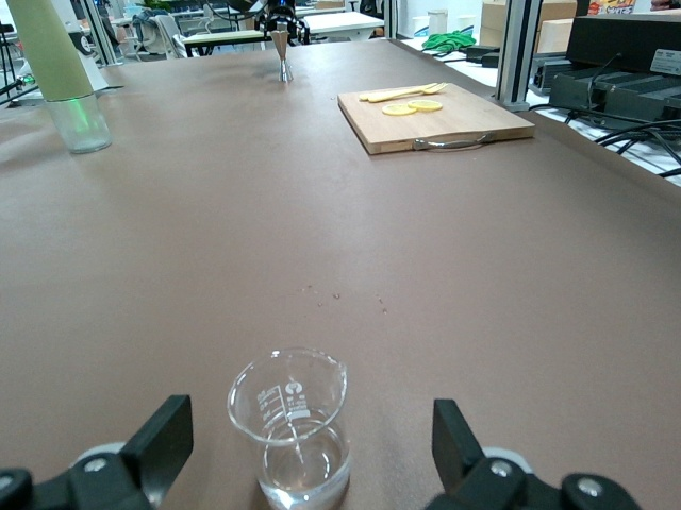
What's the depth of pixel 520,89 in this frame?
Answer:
71.6 centimetres
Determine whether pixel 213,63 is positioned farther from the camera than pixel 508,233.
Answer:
yes
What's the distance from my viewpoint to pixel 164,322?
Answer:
29.5 centimetres
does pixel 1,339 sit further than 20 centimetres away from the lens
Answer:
yes
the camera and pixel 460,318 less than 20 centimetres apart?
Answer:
no
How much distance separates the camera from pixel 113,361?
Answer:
26.6 centimetres
